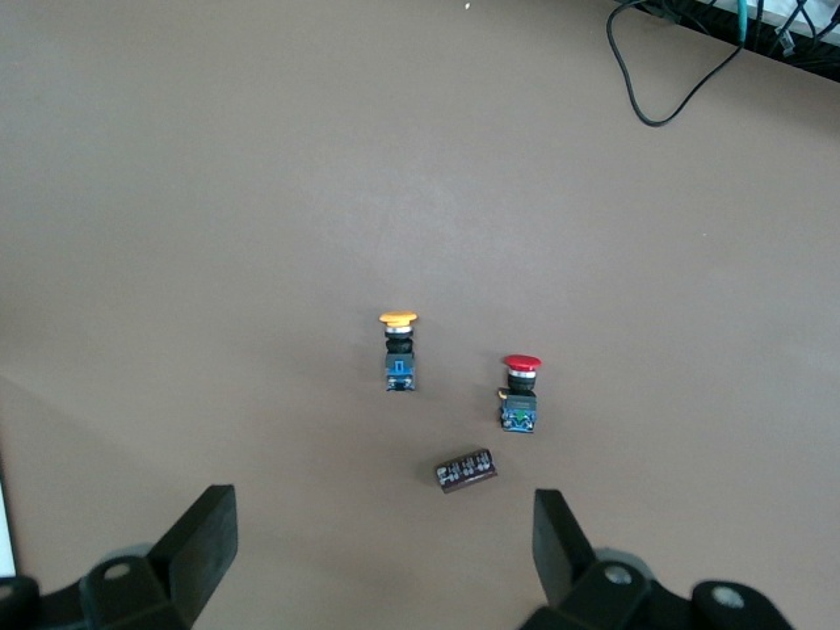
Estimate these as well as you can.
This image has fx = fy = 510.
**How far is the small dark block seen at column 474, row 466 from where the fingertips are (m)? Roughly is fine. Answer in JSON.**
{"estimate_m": 0.39}

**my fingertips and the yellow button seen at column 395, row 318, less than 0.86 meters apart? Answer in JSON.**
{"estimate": true}

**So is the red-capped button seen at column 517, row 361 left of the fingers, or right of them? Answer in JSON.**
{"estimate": "right"}

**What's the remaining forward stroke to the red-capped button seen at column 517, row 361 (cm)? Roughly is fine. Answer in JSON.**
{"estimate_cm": 37}

